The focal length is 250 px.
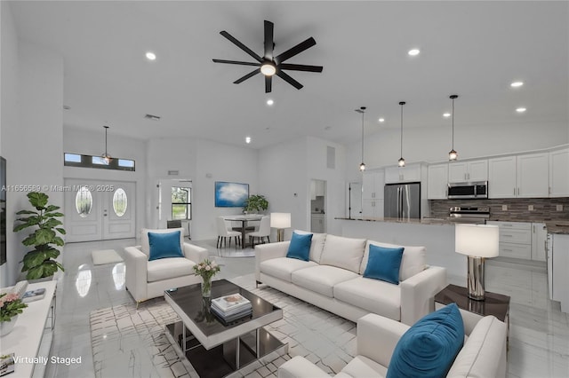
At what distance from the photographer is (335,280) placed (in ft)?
9.25

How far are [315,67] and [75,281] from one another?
478 cm

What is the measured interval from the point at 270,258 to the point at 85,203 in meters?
6.96

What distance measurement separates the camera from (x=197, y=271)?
2.37 m

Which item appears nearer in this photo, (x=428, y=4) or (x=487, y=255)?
(x=487, y=255)

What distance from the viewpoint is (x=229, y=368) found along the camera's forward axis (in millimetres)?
1919

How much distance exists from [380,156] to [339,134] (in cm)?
146

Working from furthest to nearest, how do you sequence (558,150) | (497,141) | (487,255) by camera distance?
(497,141) > (558,150) > (487,255)

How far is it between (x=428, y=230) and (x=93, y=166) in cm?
896

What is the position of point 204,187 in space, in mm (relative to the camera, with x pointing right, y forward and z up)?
(-2585, 8156, 43)

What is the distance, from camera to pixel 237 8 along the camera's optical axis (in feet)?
8.99

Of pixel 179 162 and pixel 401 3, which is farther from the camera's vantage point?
pixel 179 162

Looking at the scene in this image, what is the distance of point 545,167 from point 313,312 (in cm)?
567

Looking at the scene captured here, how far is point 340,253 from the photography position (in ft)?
10.9

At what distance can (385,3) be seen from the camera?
8.57ft

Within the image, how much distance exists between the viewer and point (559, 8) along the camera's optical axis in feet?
8.21

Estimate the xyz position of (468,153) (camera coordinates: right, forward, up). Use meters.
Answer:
(4.54, 6.29, 0.89)

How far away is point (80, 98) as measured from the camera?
5.15m

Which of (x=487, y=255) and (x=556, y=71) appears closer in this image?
(x=487, y=255)

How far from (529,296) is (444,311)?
3644 millimetres

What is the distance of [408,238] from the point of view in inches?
182

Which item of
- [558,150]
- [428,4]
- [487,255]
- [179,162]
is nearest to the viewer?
[487,255]

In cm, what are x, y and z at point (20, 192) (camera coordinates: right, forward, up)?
(-349, 335, -4)
